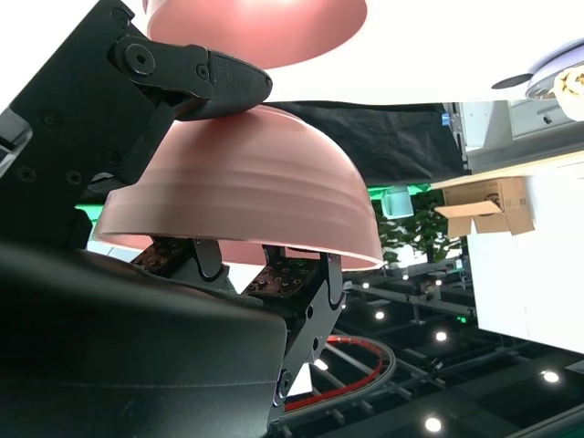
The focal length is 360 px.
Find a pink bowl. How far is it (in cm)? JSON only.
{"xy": [254, 189], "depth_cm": 10.9}
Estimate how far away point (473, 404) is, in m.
3.340
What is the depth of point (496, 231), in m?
1.897
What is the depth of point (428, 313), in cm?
481.6
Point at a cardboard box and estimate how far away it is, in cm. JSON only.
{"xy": [494, 203], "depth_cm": 182.6}
